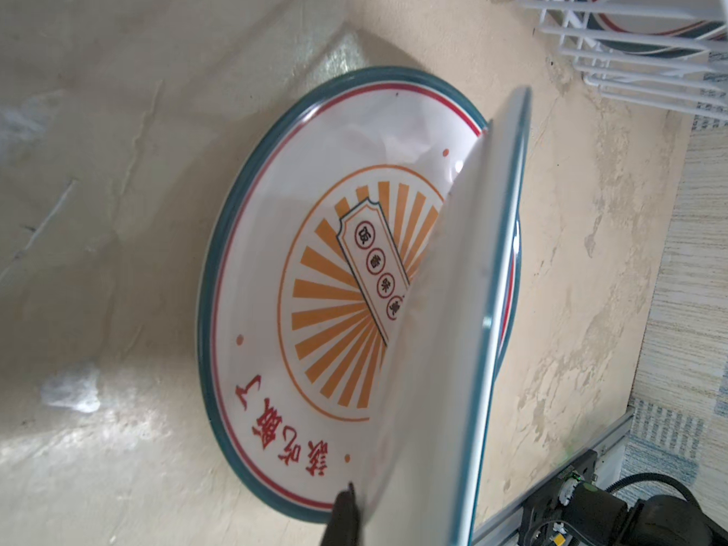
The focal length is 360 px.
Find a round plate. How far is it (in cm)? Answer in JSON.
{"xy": [342, 184], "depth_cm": 15.8}
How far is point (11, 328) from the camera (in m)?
0.10
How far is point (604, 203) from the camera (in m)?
0.38
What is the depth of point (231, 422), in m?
0.13
